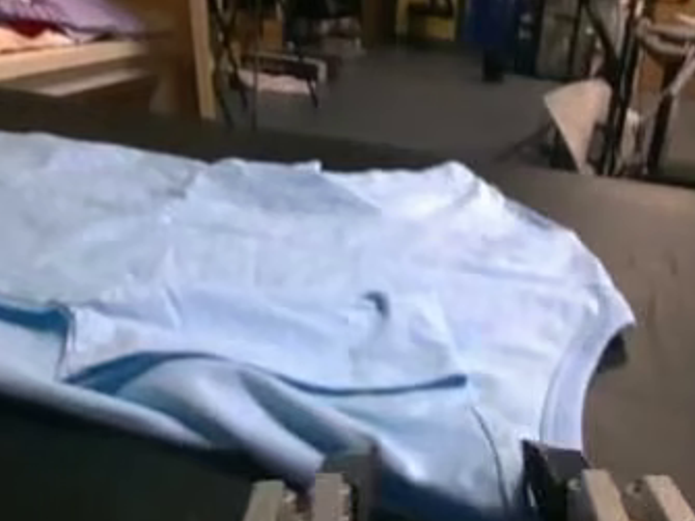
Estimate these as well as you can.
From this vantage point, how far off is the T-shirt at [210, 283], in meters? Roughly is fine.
That's 0.36 m.
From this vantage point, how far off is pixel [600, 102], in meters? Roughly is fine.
That's 3.22 m.
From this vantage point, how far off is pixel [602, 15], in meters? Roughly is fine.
That's 3.37 m.
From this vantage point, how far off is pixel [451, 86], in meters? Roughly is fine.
That's 5.22 m.
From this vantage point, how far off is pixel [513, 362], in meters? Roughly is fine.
That's 0.30 m.
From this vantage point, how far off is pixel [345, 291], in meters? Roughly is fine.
That's 0.36 m.
